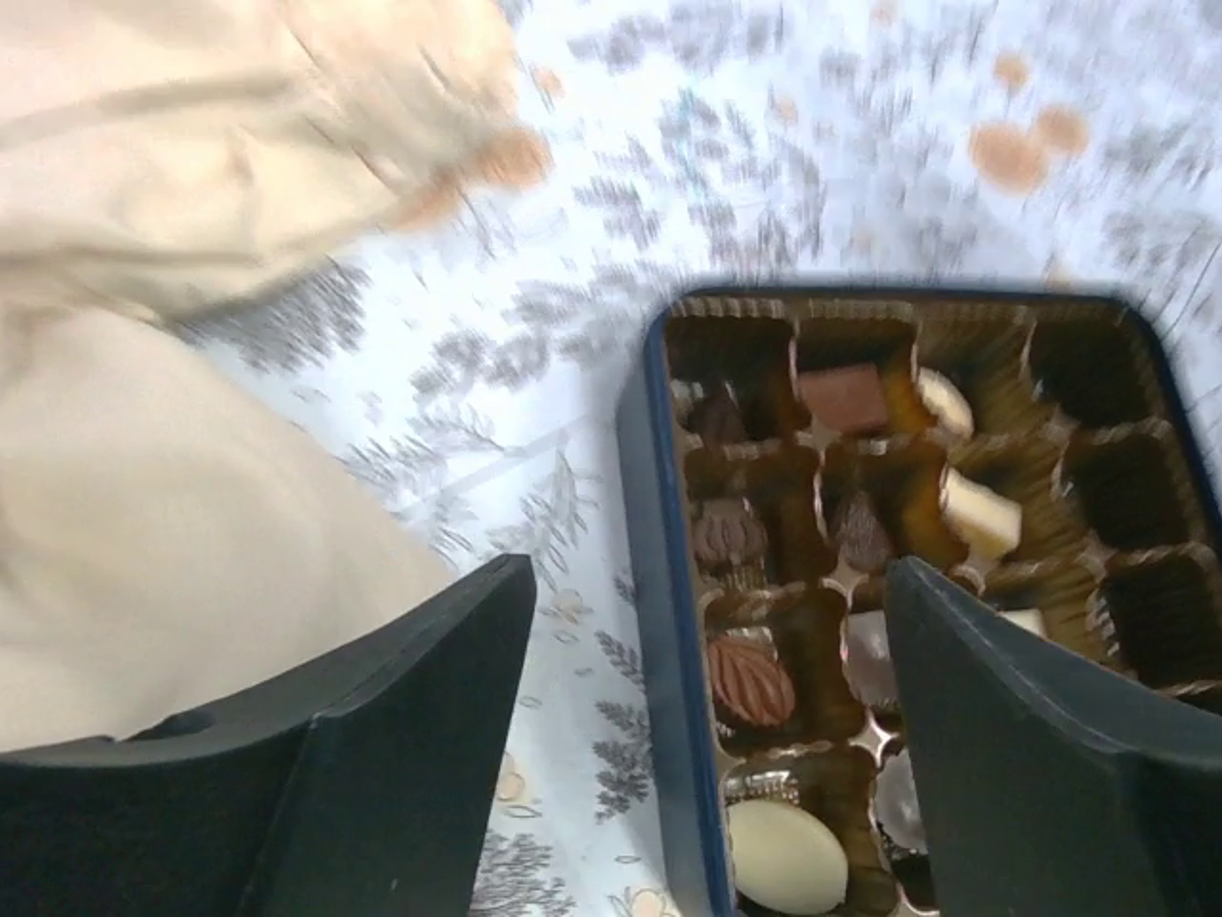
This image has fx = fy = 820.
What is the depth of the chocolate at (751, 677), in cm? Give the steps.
Physical span ≈ 2.4 cm
Edges: (751, 640), (751, 725)
Span in pixels = 725 − 640 = 85 px
Depth = focal length × physical span / span in pixels = 820 × 2.4 / 85 = 23.2 cm
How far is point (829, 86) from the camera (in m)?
0.36
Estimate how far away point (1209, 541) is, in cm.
26.0
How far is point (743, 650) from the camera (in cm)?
24.3
